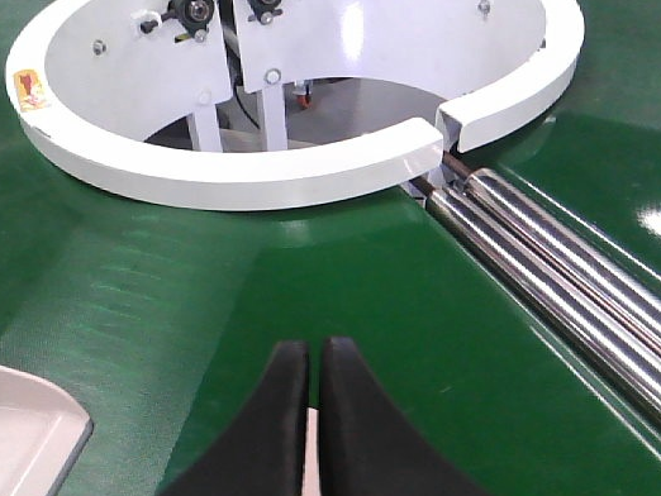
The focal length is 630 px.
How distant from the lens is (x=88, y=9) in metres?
0.772

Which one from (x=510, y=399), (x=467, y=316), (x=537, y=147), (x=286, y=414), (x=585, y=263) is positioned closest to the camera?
(x=286, y=414)

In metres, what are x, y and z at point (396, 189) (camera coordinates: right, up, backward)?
(0.059, 0.052, -0.549)

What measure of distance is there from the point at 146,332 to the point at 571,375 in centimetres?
28.7

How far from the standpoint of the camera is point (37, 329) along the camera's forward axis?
0.448m

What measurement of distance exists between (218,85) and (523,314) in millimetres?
709

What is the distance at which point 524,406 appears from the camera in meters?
0.396

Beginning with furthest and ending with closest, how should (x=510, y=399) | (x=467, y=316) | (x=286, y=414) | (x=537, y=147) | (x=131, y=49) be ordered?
(x=131, y=49)
(x=537, y=147)
(x=467, y=316)
(x=510, y=399)
(x=286, y=414)

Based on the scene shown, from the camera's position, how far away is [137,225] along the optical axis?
1.713 feet

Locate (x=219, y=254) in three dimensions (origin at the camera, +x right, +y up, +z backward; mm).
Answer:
(-88, -6, -495)

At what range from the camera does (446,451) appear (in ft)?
1.290

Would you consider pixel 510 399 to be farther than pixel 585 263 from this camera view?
No

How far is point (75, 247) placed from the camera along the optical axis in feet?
1.663

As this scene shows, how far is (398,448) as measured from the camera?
0.085 metres

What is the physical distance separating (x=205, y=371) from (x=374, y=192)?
0.220 meters

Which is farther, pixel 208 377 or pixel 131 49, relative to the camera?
pixel 131 49

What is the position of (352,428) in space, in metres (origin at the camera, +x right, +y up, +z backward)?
(0.003, -0.025, -0.089)

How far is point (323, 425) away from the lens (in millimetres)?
101

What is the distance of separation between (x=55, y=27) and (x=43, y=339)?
0.441m

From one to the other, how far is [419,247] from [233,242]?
14.9 centimetres

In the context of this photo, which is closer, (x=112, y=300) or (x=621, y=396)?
(x=621, y=396)

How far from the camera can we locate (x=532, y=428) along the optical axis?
0.386 meters

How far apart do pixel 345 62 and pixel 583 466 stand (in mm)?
798
